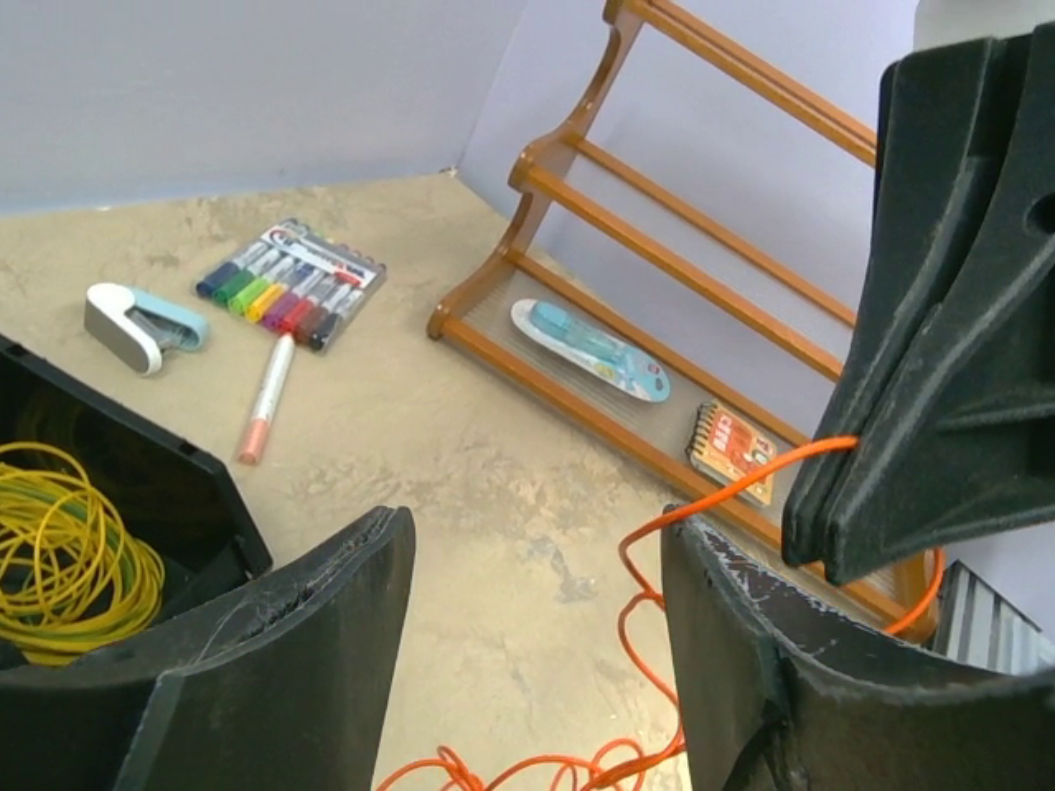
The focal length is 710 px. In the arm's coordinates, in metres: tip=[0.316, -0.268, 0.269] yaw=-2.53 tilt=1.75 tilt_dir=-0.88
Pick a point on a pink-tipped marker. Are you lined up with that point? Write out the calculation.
Pink-tipped marker: at (266, 402)
Where the gripper would land if it went straight down: below the image
Gap right in the image: about -0.103 m
Gap up in the image: about 0.268 m
Image right, in the arm's axes = (cos(yaw), sin(yaw)) = (cos(-2.53), sin(-2.53)) = (-0.819, -0.574)
Image up, in the arm's axes = (-sin(yaw), cos(yaw)) = (0.574, -0.819)
Move = gap right * image right + gap up * image up = -0.103 * (-0.819, -0.574) + 0.268 * (0.574, -0.819) = (0.238, -0.160) m
Goal = tip + move = (0.316, -0.268) + (0.238, -0.160) = (0.554, -0.428) m
Length of the move = sqrt(0.238^2 + (-0.160)^2) = 0.287 m
Lined up (within 0.02 m)? 0.287 >= 0.02, so no
